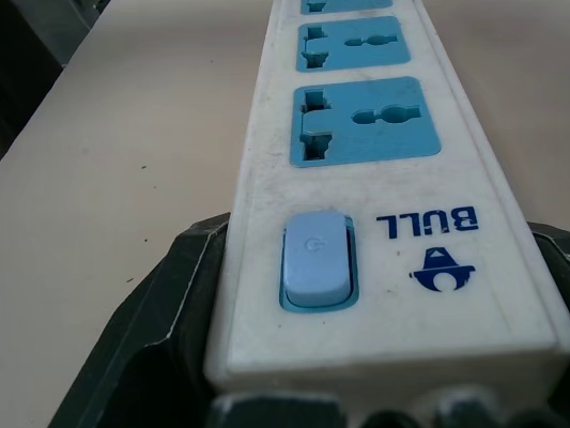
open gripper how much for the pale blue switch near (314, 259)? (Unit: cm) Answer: 1.0cm
